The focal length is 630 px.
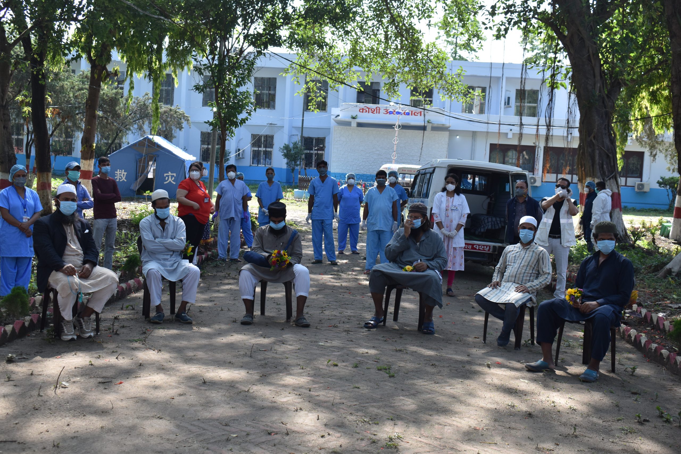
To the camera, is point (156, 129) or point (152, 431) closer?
point (152, 431)

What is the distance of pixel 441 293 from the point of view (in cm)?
716

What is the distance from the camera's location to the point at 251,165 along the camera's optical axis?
4262cm

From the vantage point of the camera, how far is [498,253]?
37.2 ft

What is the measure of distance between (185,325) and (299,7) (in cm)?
1128

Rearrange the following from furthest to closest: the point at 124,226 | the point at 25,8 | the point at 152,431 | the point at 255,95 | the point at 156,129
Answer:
the point at 255,95 → the point at 156,129 → the point at 124,226 → the point at 25,8 → the point at 152,431

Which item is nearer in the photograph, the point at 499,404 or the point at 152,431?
the point at 152,431

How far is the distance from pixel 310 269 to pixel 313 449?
309 inches

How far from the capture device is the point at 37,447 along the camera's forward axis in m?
3.72

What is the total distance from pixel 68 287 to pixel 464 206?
6.01 meters

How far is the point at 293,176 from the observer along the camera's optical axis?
135 feet

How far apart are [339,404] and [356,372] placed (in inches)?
33.0

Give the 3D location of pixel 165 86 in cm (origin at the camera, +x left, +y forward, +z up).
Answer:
(1192, 4269, 952)

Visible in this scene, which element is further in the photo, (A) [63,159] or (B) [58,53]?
(A) [63,159]

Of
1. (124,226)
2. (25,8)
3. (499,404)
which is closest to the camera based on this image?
(499,404)

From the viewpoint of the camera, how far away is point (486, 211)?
1295 centimetres

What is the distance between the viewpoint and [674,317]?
27.2 feet

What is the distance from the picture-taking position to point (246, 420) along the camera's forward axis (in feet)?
14.1

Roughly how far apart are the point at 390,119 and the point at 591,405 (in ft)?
113

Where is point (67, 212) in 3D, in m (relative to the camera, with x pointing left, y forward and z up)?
(2.71, 6.23, 0.14)

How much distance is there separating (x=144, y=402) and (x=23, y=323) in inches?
95.9

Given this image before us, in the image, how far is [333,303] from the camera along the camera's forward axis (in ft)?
28.6

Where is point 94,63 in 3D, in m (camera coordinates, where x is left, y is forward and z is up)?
(6.33, 16.19, 4.20)
